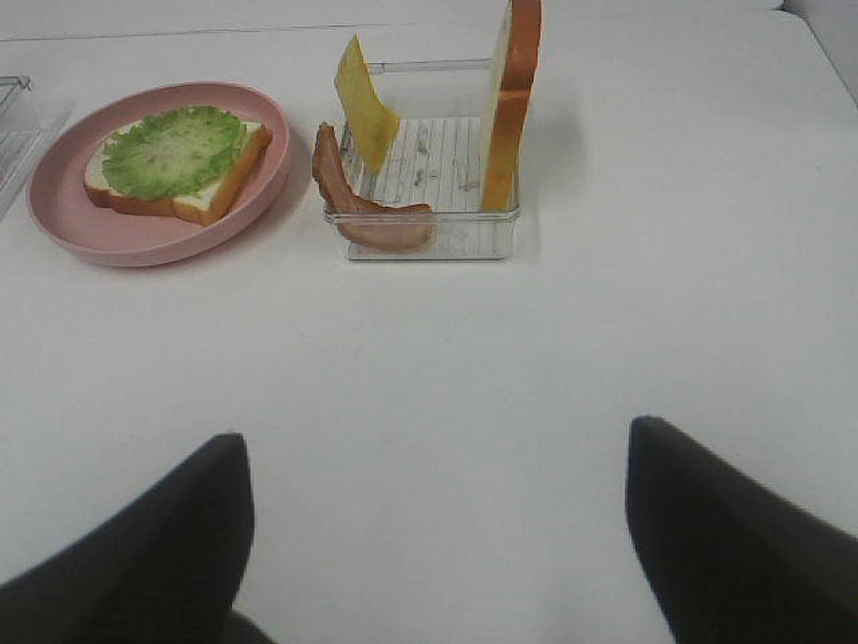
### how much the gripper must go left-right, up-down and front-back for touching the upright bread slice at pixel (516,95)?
About 6.3 cm right, 4.0 cm up and 33.9 cm forward.

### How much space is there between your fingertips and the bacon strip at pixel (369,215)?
It's 33.9 cm.

